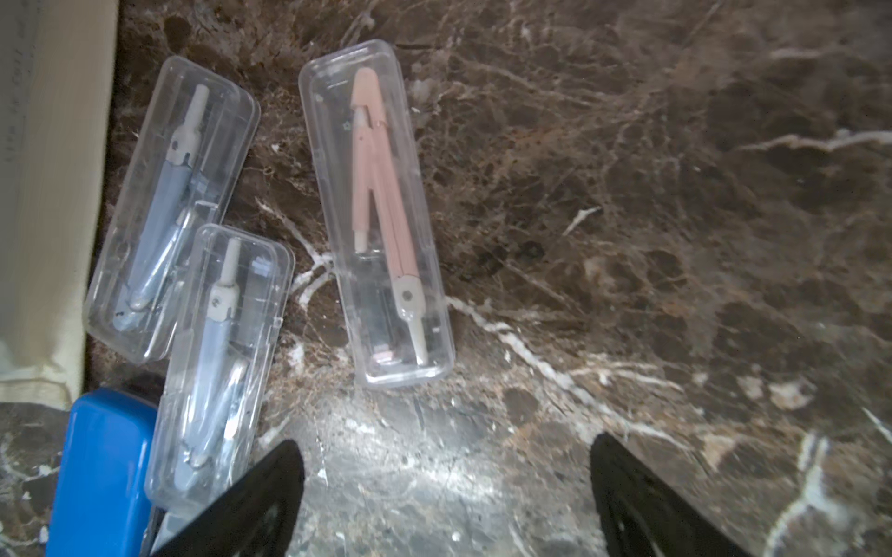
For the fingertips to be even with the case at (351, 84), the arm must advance 4 inches.
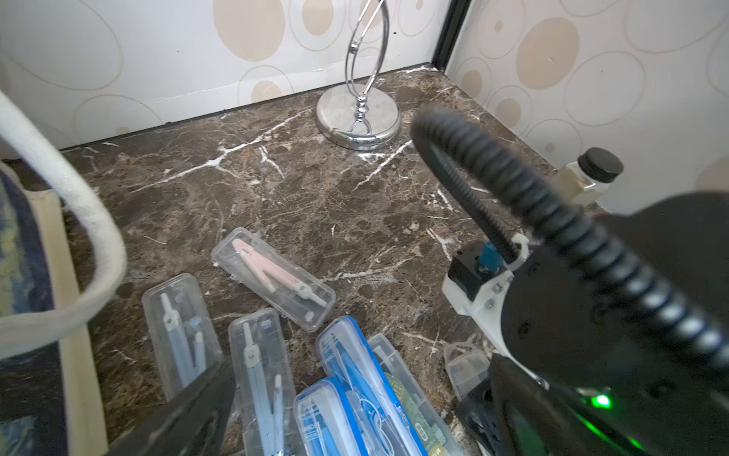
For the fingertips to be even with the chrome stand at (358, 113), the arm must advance 15 inches.
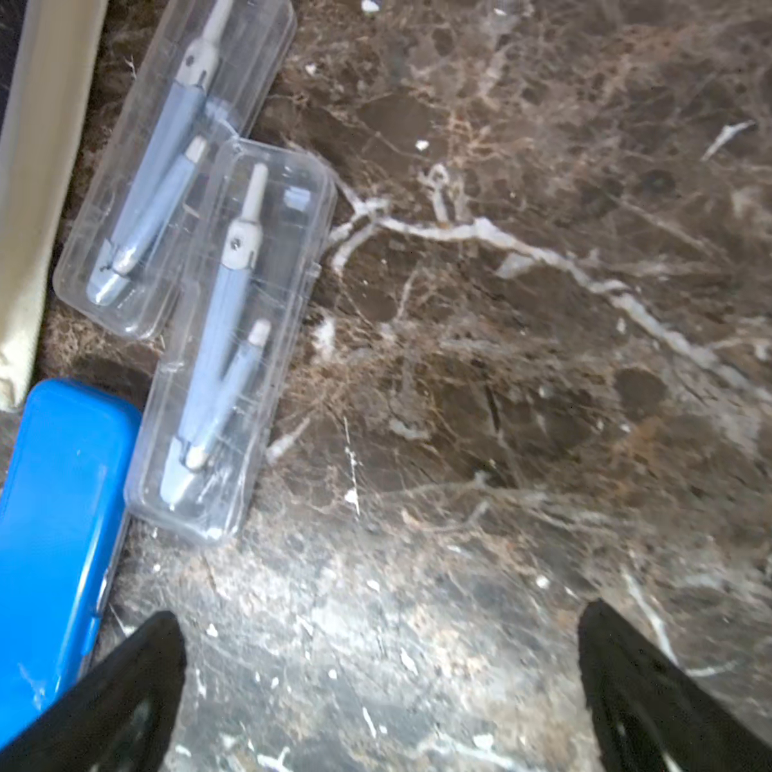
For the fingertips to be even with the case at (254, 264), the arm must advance 4 inches.
